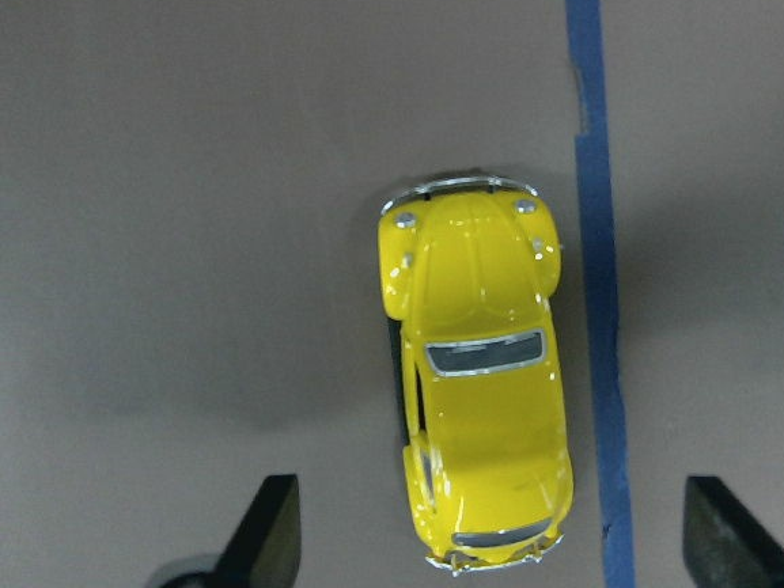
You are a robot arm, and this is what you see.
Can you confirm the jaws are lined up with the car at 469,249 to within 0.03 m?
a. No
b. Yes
a
